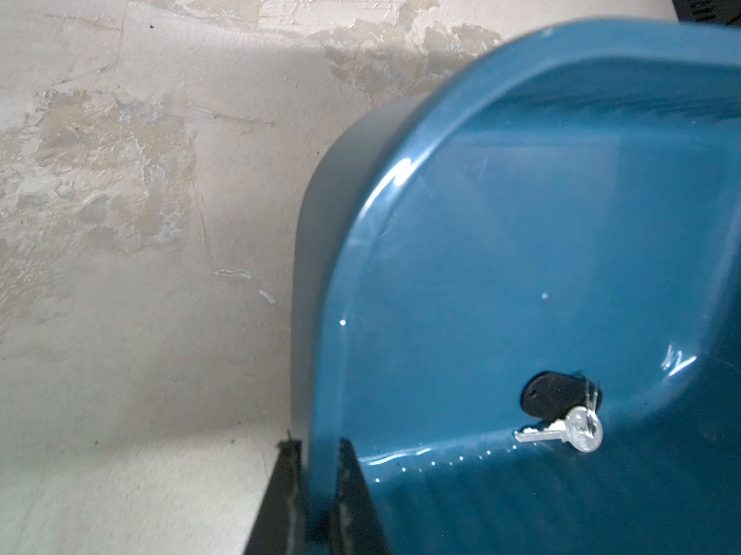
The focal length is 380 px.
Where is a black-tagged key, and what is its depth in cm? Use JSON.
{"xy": [553, 393], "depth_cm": 17.2}
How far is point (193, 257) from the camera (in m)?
0.18
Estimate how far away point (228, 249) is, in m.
0.18
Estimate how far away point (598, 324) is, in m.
0.17
